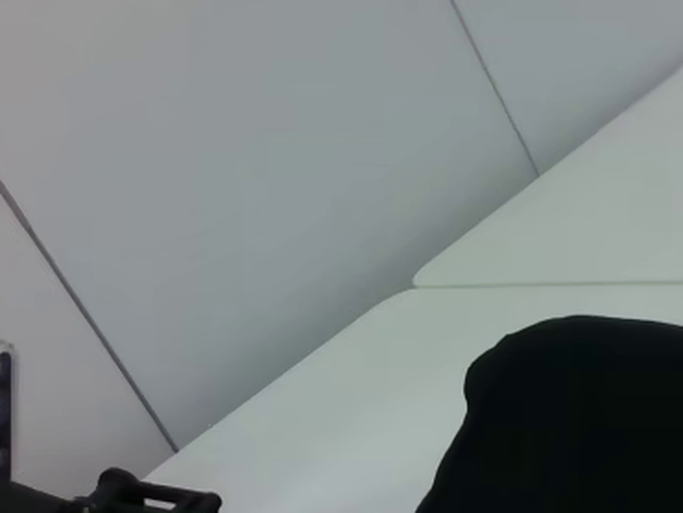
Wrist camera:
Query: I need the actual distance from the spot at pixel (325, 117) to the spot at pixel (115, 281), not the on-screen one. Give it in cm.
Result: 21.0 cm
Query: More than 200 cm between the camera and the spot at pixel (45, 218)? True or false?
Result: False
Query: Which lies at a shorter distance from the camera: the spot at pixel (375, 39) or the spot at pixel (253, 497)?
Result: The spot at pixel (253, 497)
